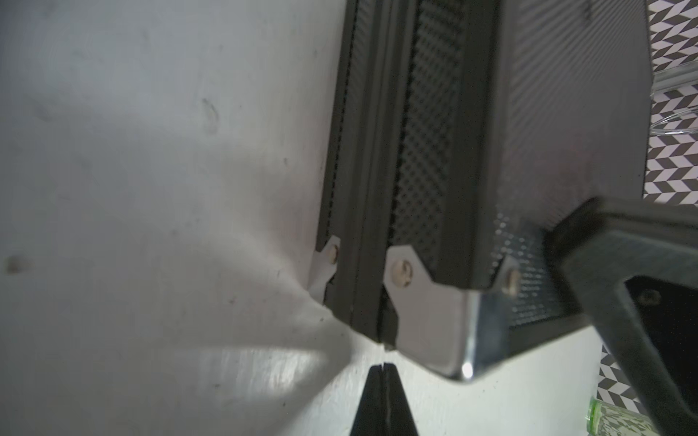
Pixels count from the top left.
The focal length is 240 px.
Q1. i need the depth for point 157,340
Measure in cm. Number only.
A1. 6.2

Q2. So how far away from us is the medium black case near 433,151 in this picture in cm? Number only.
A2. 5.7

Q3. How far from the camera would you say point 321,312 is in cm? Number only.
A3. 9.4

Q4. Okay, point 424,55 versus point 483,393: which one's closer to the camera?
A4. point 424,55

